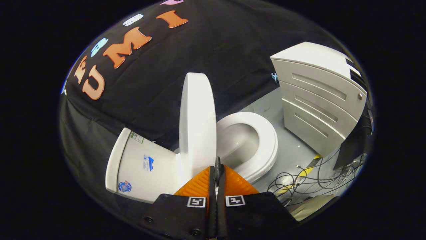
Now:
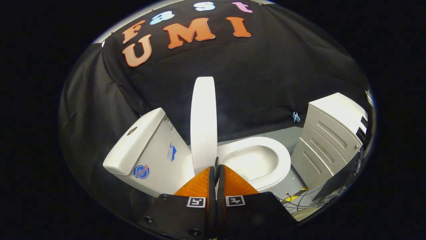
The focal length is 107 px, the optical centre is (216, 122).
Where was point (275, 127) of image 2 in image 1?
[261, 94]
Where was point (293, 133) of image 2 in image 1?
[282, 96]
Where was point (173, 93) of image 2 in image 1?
[143, 104]
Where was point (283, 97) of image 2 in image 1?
[252, 64]
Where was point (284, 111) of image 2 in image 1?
[261, 75]
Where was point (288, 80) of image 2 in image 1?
[248, 45]
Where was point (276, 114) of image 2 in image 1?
[254, 83]
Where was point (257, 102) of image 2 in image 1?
[226, 79]
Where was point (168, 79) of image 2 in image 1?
[131, 94]
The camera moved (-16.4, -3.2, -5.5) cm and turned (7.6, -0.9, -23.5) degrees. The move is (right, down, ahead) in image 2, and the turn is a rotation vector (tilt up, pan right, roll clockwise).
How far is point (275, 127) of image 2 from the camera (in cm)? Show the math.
Match in image 1: (261, 94)
Lens distortion: too large to triangulate
Depth by eye: about 129.1 cm
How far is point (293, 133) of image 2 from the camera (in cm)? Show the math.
Match in image 1: (282, 96)
Lens distortion: too large to triangulate
Depth by eye: about 118.1 cm
